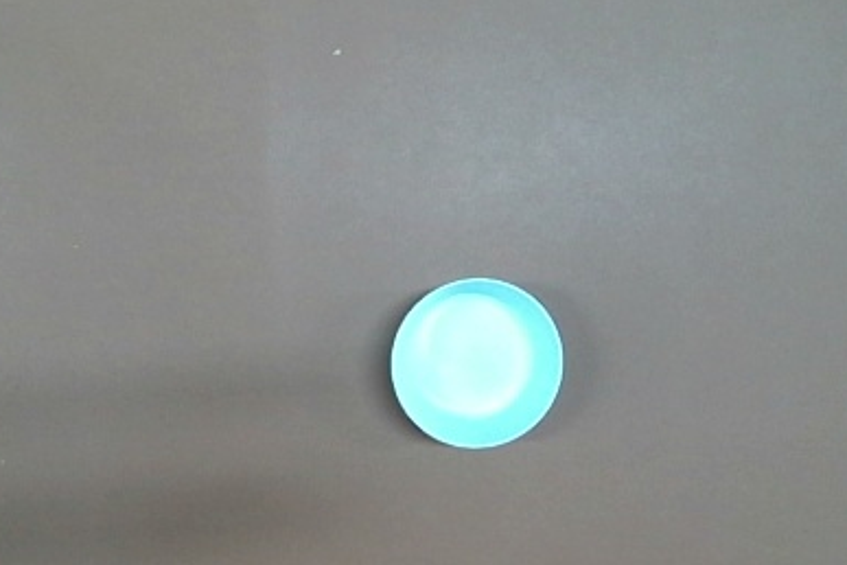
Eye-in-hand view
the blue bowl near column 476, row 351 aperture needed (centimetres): 12
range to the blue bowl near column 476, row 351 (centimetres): 63
